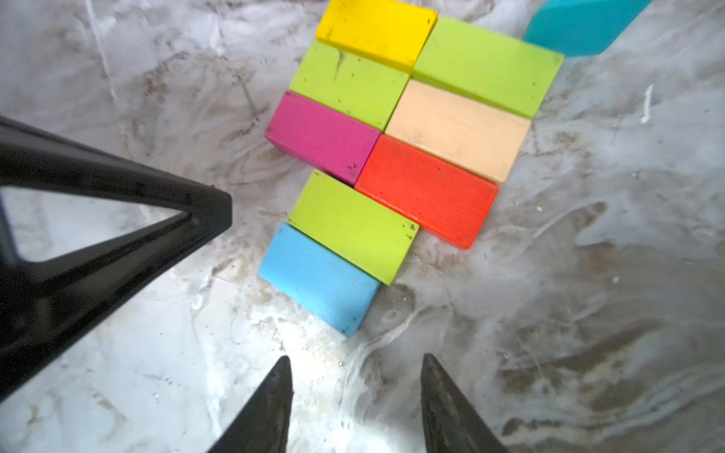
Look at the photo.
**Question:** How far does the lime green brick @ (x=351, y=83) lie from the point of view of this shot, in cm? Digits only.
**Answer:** 13

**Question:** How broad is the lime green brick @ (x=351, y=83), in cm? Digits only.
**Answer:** 3

